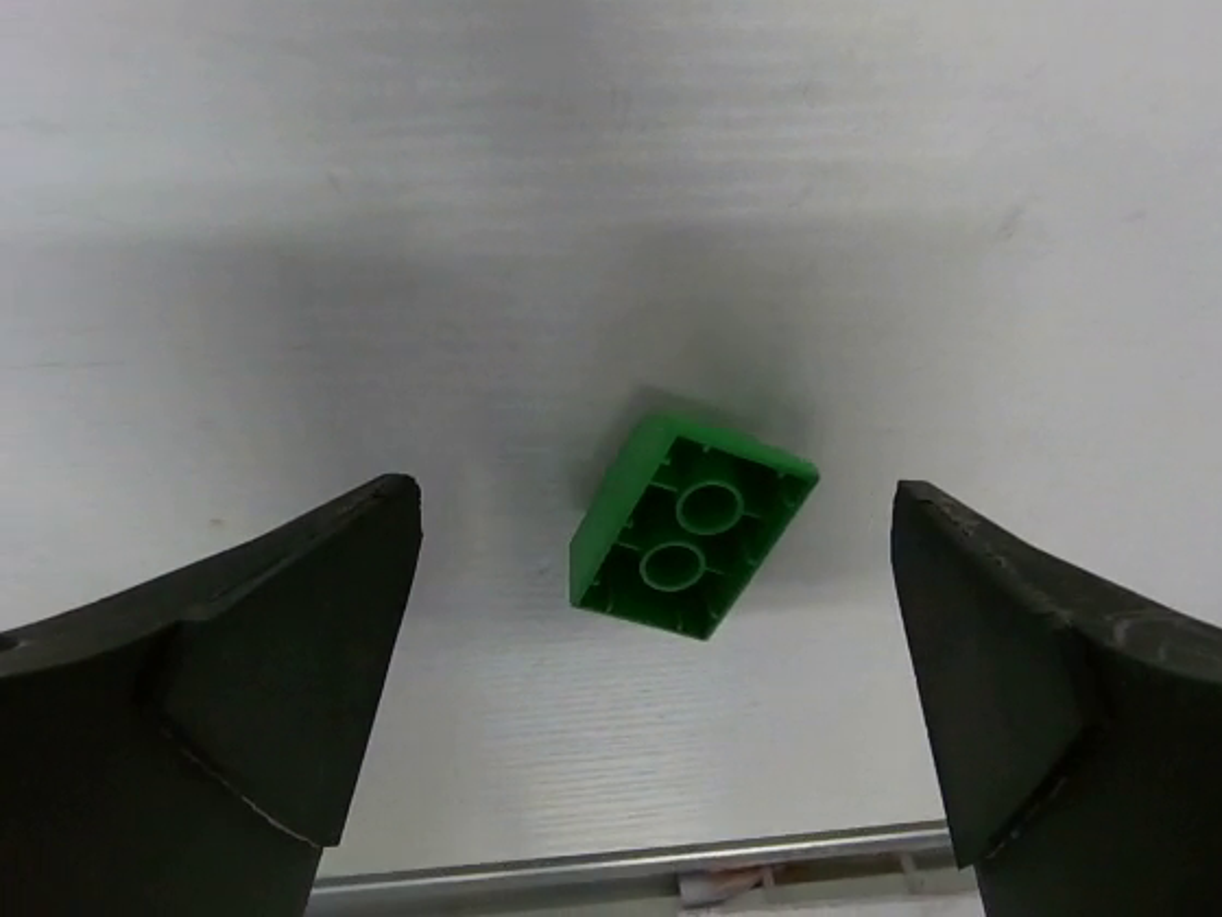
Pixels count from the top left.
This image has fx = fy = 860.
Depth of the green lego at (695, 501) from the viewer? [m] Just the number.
0.166
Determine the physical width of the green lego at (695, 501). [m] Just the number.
0.036
